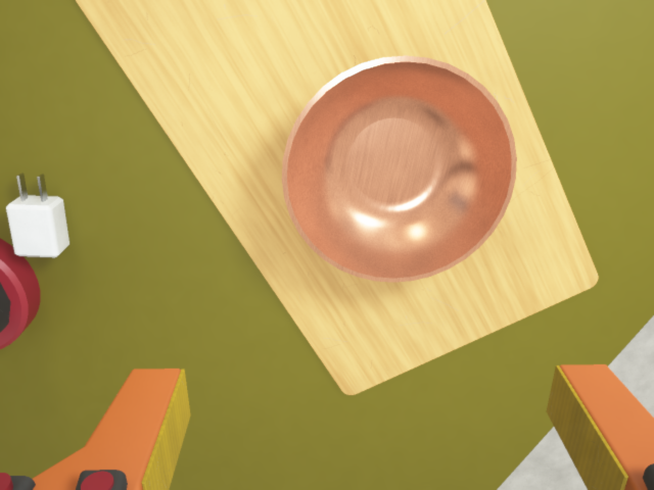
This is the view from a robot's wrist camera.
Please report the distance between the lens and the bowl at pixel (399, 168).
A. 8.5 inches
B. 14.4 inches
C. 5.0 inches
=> B
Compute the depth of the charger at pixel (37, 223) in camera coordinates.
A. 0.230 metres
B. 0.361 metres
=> B
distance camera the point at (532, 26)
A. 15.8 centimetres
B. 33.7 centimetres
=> B
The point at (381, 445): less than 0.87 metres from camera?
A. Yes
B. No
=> A
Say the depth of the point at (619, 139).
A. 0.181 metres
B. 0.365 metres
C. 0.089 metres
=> B
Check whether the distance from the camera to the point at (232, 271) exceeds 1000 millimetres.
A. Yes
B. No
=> B
